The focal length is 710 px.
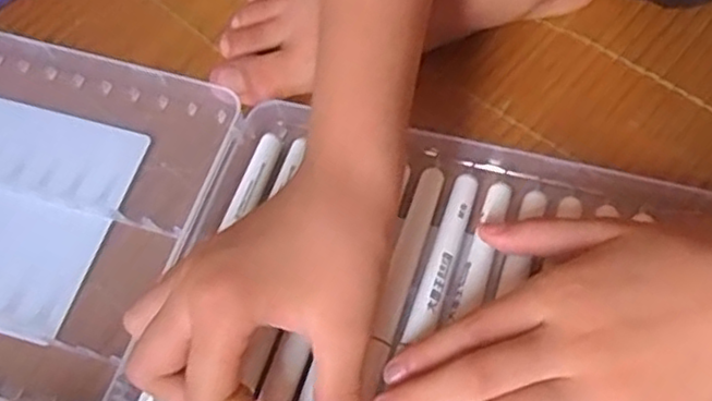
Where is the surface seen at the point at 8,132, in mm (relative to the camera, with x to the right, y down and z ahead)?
(-161, -31, 342)

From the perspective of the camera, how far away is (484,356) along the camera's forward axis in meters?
0.224

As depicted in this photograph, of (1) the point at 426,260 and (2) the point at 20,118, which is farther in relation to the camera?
(2) the point at 20,118

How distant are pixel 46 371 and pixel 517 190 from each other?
208mm

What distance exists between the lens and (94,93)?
34.9 cm

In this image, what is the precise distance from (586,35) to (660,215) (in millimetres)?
107

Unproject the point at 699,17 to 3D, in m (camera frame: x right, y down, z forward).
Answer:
(0.165, -0.087, 0.340)

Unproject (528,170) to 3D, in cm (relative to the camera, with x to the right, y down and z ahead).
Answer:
(7.6, -1.2, 30.8)

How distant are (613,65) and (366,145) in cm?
15.9

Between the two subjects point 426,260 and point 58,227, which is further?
point 58,227

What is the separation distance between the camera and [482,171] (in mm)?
307

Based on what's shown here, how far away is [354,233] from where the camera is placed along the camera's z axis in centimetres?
23.0

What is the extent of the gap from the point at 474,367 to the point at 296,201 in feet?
0.262

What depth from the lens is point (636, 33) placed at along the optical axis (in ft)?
1.119

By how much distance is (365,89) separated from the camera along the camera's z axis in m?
0.240

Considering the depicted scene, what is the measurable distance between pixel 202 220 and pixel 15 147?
4.13 inches

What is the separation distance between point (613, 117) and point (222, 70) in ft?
0.591

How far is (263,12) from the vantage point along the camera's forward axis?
34.7 centimetres

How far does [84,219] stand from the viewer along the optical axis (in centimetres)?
31.7

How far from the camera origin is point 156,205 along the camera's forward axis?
12.68 inches
